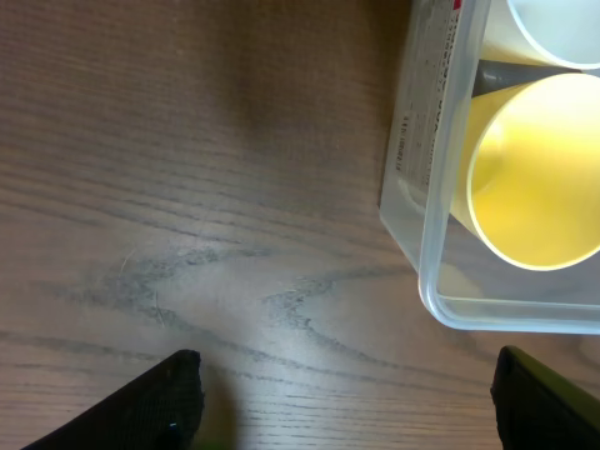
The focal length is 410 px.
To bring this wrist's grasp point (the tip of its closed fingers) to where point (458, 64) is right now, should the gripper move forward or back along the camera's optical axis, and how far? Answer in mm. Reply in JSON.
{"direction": "forward", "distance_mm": 24}

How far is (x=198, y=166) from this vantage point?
0.719ft

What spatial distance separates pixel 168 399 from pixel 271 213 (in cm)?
15.4

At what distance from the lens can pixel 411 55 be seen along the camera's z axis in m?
0.205

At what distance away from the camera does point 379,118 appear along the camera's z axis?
22.0cm

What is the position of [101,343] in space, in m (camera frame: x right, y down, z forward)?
(-0.112, 0.068, 0.242)

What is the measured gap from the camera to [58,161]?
0.695ft

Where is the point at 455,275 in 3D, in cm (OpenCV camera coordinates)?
(10.1, 3.3, 25.3)

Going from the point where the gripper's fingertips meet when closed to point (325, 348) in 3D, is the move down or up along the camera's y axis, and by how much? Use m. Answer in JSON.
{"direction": "down", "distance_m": 0.045}

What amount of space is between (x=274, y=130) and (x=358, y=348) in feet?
0.481

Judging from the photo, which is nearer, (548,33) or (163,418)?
(163,418)

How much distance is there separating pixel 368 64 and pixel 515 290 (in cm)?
17.8

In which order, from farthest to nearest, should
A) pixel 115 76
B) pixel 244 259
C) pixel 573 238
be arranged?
pixel 244 259 → pixel 115 76 → pixel 573 238

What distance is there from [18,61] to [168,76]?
0.065 meters

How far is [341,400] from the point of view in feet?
0.893

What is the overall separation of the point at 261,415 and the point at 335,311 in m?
0.087

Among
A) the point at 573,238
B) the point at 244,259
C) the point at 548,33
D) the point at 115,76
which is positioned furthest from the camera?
the point at 244,259

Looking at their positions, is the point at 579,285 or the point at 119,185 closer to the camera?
the point at 119,185

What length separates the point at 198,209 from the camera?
22.5 cm

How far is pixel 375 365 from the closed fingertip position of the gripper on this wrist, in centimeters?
18.7

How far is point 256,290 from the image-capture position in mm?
243

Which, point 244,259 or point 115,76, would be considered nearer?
point 115,76

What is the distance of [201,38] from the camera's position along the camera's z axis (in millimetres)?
201

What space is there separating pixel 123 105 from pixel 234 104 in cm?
5.3

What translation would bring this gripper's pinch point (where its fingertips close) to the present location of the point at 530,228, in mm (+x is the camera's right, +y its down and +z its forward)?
(97, -32, 81)

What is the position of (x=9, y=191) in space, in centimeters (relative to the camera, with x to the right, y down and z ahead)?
(-14.3, -1.6, 21.4)

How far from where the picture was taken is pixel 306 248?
23.8cm
